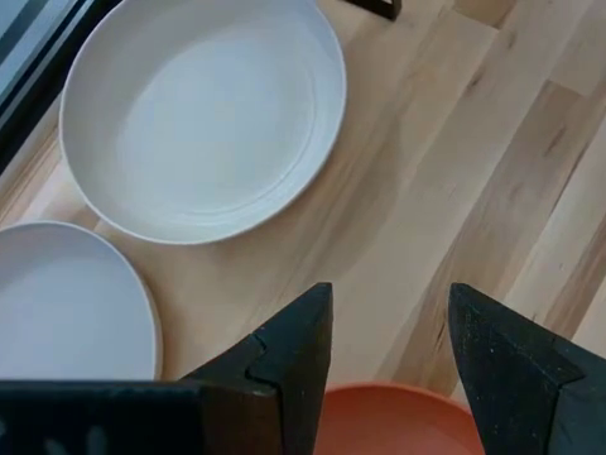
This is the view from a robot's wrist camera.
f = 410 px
Seen from the wrist camera, the white plate at <202, 116> is offset from the fingertips by 12.4 cm left.
For the fingers to point right at the cream plate at <41, 303>, the wrist-cam view says move down.
The lateral correction needed for the cream plate at <41, 303> is to the left.
